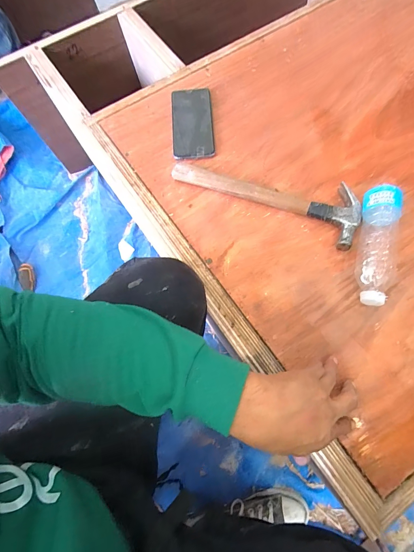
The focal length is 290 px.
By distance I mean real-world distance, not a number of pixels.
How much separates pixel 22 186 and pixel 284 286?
0.905m

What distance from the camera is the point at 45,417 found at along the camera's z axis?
35.8 cm

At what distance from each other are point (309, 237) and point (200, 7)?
27.95 inches

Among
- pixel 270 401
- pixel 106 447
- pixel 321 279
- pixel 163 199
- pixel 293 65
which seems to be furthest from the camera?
pixel 293 65

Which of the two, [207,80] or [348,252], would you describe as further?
[207,80]

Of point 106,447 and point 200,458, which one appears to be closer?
point 106,447

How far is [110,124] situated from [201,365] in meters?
0.515

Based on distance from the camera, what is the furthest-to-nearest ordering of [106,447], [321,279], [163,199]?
[163,199] > [321,279] > [106,447]

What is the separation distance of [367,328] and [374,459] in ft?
0.557

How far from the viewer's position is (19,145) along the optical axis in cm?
102.4

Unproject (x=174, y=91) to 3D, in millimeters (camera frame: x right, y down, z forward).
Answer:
(-54, -339, 587)

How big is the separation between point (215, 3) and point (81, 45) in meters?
0.354

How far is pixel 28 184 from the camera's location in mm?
991

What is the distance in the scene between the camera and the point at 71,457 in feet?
1.194

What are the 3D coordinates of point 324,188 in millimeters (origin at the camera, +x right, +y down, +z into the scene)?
(203, -143, 487)

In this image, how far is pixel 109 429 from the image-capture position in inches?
14.25

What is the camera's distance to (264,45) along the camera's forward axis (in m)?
0.622

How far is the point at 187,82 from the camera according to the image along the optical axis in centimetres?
59.3

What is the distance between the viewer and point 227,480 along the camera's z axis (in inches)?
24.56

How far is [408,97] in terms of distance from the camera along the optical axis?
536 millimetres

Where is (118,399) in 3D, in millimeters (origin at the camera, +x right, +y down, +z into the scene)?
(-82, 121, 285)

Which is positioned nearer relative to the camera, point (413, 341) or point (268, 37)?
point (413, 341)

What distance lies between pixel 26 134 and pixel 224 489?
3.746 feet
